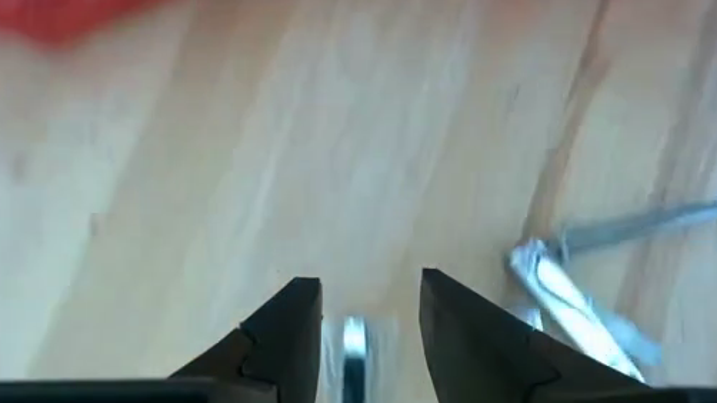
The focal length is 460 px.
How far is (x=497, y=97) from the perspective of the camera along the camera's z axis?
0.231 metres

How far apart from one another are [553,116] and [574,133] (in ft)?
0.042

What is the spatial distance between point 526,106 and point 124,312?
8.55 inches

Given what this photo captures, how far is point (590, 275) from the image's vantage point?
21.7cm

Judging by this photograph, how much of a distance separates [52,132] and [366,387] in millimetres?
201

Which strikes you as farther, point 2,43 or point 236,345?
point 2,43

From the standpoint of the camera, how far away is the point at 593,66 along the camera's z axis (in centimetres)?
23.4

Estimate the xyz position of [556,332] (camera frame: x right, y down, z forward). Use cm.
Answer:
(8.6, 5.7, 20.7)

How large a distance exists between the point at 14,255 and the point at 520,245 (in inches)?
9.61

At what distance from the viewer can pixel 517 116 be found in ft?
0.754

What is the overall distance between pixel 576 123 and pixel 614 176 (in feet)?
0.100

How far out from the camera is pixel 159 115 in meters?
0.228

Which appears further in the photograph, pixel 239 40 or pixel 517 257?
pixel 239 40

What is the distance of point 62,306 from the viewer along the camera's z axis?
0.694 feet

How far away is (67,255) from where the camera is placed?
0.216m

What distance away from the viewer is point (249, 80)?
23.1cm

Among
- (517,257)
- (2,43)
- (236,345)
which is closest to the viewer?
(236,345)

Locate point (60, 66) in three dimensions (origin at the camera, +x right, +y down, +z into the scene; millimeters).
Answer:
(-157, -71, 231)

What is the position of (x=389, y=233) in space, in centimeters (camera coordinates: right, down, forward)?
(1.4, 1.5, 22.0)

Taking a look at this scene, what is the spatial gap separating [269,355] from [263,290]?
15.4cm

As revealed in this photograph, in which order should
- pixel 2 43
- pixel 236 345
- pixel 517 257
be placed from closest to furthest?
pixel 236 345, pixel 517 257, pixel 2 43

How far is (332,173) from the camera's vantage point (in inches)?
8.82

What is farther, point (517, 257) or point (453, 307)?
point (517, 257)
